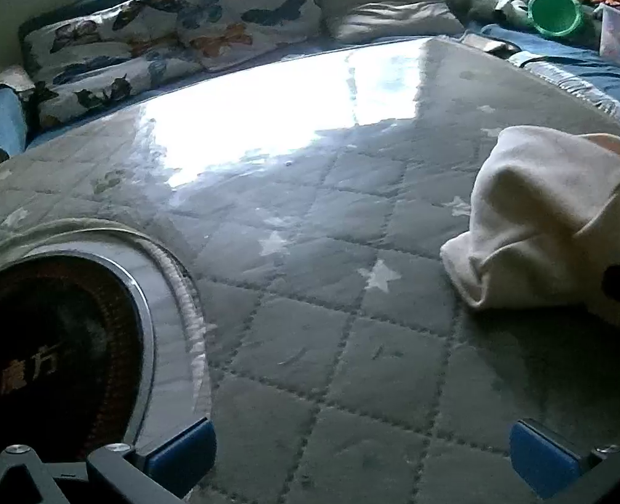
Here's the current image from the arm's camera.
Prompt: How far back from the lens is the spot at pixel (25, 369), in cm? Number only.
Response: 23.5

Prompt: Find the depth of the spot at pixel (340, 85). (in cm) Number only.
Response: 46.9

Prompt: Find the depth of the spot at pixel (94, 253). (in cm) Number only.
Response: 30.6

Prompt: How do the spot at pixel (252, 213) and the spot at pixel (245, 121) compare, which is closer to the camera?
Response: spot at pixel (252, 213)

